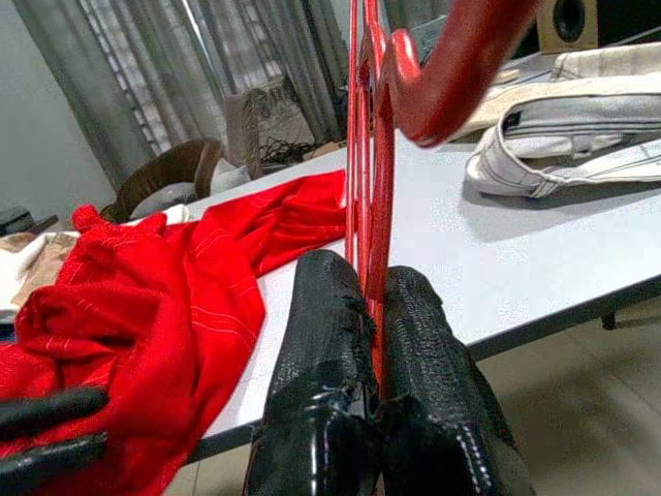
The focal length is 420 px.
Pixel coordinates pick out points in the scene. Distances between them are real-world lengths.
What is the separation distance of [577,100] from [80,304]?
1.592ft

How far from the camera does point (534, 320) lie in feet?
0.880

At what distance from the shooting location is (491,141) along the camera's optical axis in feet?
1.275

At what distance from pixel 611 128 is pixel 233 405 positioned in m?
0.418

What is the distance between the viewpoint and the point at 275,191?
608mm

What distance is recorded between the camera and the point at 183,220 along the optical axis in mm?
708

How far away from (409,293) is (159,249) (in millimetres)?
395

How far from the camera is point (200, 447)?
26.4cm

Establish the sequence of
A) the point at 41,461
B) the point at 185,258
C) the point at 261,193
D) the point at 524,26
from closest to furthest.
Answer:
the point at 524,26, the point at 41,461, the point at 185,258, the point at 261,193

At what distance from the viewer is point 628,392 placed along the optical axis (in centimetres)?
95.0

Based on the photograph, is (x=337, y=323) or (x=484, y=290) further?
(x=484, y=290)

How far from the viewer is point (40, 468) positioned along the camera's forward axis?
7.49 inches

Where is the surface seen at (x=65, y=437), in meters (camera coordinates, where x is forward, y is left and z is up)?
(0.214, 0.133, -0.097)

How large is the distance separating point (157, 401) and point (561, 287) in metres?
0.272

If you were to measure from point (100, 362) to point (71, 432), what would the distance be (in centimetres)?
12.4

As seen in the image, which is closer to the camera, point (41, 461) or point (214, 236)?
point (41, 461)

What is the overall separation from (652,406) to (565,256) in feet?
2.809

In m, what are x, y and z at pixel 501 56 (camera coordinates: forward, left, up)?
(0.047, -0.020, 0.021)

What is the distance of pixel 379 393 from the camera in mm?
67

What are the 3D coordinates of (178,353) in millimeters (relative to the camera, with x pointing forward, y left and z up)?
(282, 100, -71)

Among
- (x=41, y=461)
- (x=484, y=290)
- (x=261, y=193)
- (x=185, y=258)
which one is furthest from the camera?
(x=261, y=193)

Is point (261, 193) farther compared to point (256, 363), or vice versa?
point (261, 193)

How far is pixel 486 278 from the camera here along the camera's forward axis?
319mm
